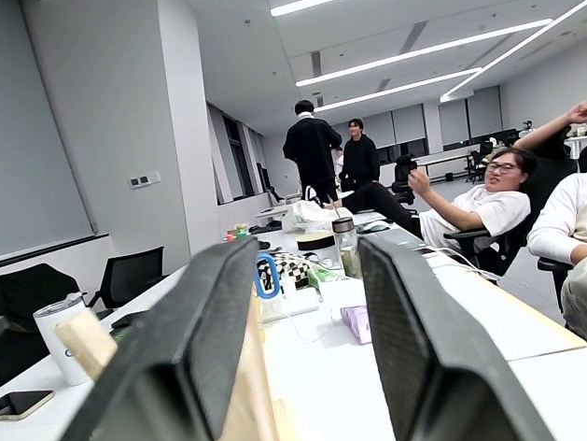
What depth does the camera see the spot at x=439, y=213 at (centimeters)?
Approximately 130.1 centimeters.
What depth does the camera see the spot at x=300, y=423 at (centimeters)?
Approximately 36.7 centimeters.
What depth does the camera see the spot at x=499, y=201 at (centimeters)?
Approximately 126.0 centimeters.
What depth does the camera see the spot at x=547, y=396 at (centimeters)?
Approximately 31.3 centimeters.
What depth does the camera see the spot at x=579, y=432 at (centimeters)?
Approximately 26.1 centimeters.
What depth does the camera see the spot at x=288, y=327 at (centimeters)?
Approximately 63.8 centimeters.
